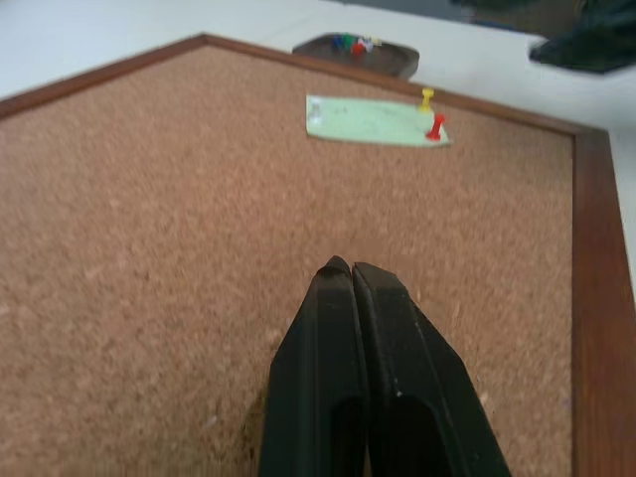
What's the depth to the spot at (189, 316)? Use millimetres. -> Approx. 113 mm
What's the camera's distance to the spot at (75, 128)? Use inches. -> Approx. 7.4 in
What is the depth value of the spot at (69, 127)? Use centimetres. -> Approx. 18.8 cm
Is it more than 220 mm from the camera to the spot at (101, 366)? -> No
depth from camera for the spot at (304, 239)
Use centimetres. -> Approx. 14.1 cm
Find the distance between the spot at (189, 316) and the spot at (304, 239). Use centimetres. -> Approx. 4.8 cm
